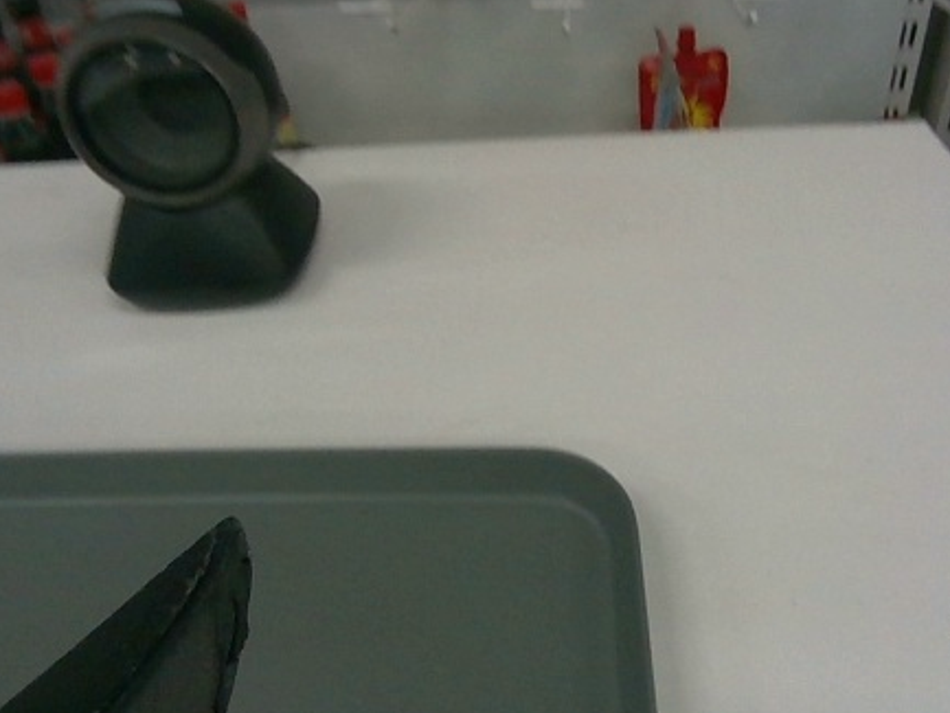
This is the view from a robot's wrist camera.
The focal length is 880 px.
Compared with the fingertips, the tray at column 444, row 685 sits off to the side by 34 mm left.
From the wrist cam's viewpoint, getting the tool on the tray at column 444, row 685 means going down.
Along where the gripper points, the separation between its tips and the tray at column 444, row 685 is 96 mm.
